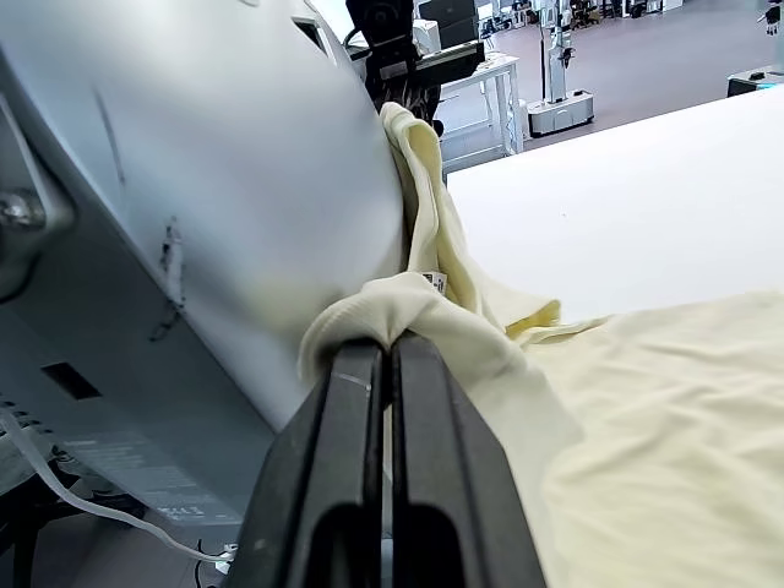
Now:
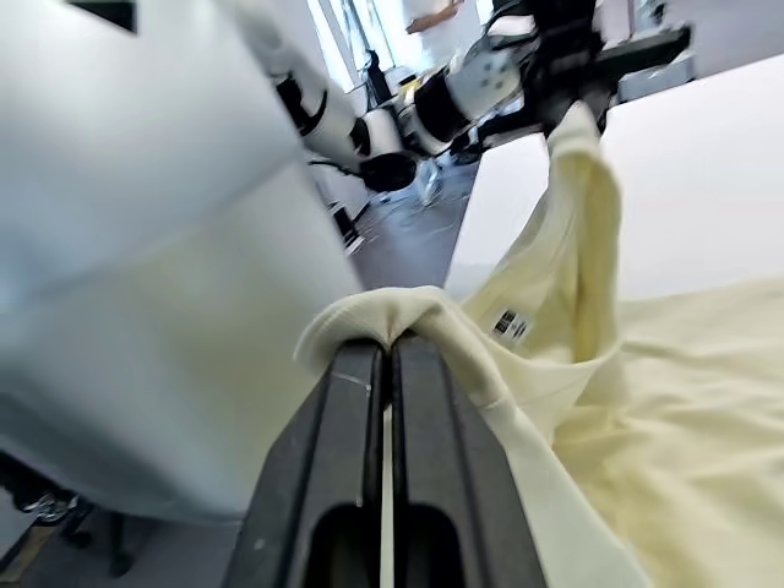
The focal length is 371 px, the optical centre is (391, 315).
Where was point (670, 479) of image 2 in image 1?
[710, 454]
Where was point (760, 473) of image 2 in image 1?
[774, 442]
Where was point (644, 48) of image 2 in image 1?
moved
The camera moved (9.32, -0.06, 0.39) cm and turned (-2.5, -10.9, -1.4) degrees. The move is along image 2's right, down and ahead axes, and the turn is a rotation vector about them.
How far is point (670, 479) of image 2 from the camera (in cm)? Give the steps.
Match in image 1: (710, 454)
Lens distortion: small
Corrected for the turn = (710, 454) rotated by (2.5, 10.9, 1.4) degrees = (846, 474)
Parallax in x = 846 - 670 = 176 px
Pixels from centre = 846 - 391 = 455 px
Depth = (focal length * move right - pixels from centre * move ahead) / parallax = (371 * 9.32 - 455 * 0.39) / 176 = (3457.72 - 177.45) / 176 = 3280.27 / 176 = 18.6 cm
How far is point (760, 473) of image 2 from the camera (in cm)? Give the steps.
Match in image 1: (774, 442)
Lens distortion: small
Corrected for the turn = (774, 442) rotated by (2.5, 10.9, 1.4) degrees = (944, 468)
Parallax in x = 944 - 760 = 184 px
Pixels from centre = 944 - 391 = 553 px
Depth = (focal length * move right - pixels from centre * move ahead) / parallax = (371 * 9.32 - 553 * 0.39) / 184 = (3457.72 - 215.67) / 184 = 3242.05 / 184 = 17.6 cm
